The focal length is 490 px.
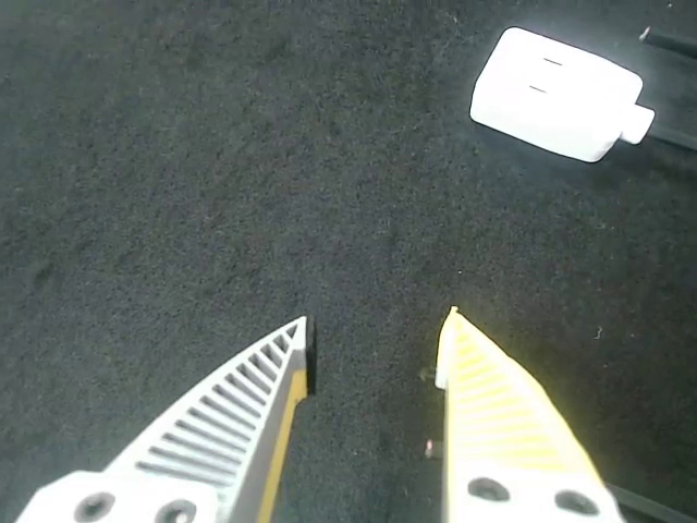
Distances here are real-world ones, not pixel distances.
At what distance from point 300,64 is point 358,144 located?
1.76 inches

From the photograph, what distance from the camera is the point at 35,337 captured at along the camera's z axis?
18.5 cm

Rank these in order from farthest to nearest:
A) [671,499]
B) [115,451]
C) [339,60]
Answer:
[339,60]
[115,451]
[671,499]

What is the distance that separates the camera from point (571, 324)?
0.530ft

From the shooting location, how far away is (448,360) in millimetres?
126

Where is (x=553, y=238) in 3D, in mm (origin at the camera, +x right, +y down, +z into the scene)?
(74, -6, 170)

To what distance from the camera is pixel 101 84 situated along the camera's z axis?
0.704ft

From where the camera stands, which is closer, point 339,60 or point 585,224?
point 585,224

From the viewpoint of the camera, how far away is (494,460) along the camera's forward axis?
3.56 inches

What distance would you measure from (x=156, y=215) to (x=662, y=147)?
0.613 ft

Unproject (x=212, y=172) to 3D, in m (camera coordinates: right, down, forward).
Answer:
(-0.049, -0.032, 0.195)

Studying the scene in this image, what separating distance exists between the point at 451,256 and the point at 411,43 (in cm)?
9.0

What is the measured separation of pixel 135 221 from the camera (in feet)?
0.634

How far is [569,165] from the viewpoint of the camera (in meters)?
0.177

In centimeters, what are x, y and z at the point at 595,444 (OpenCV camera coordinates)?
(7.8, 5.7, 15.1)

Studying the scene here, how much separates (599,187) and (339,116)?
0.098 metres

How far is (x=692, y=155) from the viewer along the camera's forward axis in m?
0.172

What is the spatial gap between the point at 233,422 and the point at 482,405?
0.052 meters

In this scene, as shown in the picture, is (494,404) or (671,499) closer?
(494,404)

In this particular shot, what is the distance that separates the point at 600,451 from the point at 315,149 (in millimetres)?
140

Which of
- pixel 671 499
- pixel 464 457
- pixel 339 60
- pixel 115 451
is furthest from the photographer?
pixel 339 60

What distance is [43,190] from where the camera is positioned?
20.3cm

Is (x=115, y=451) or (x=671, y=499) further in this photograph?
(x=115, y=451)
